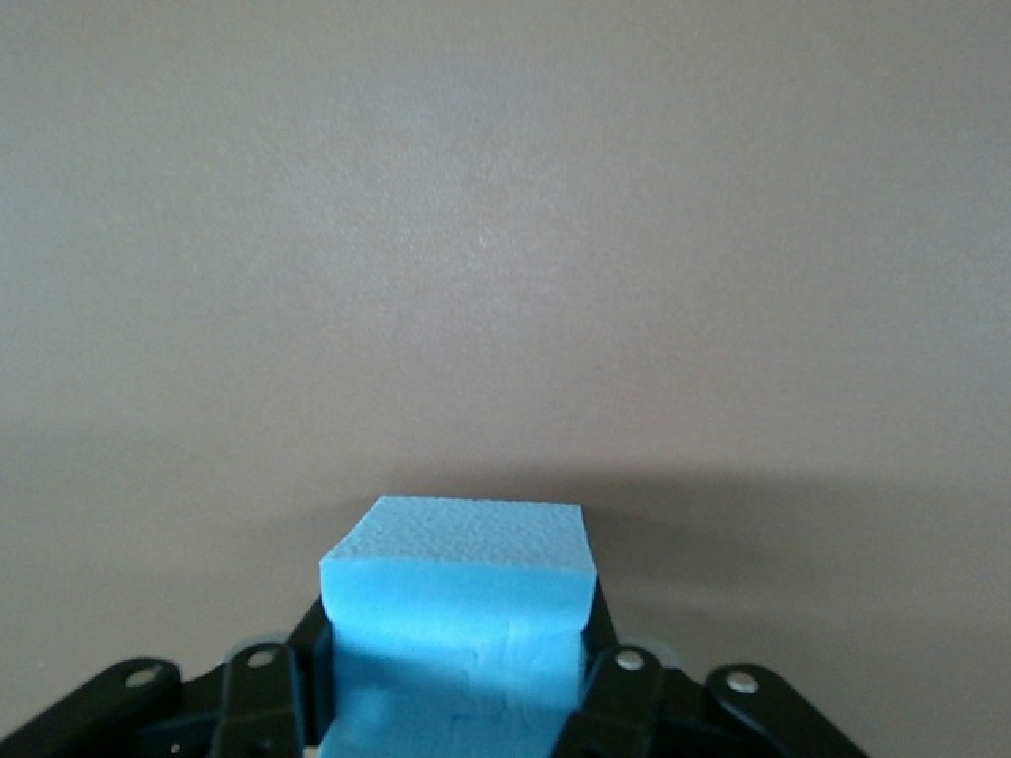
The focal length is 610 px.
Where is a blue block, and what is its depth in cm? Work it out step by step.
Pixel: (458, 600)
Endpoints: (334, 627), (583, 627)
Span in pixels = 583 − 334 = 249 px
Actual span ≈ 5.2 cm
Depth = focal length × actual span / span in pixels = 610 × 5.2 / 249 = 12.7 cm
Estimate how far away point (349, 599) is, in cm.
12.6
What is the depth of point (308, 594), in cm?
18.9
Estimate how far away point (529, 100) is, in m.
0.18
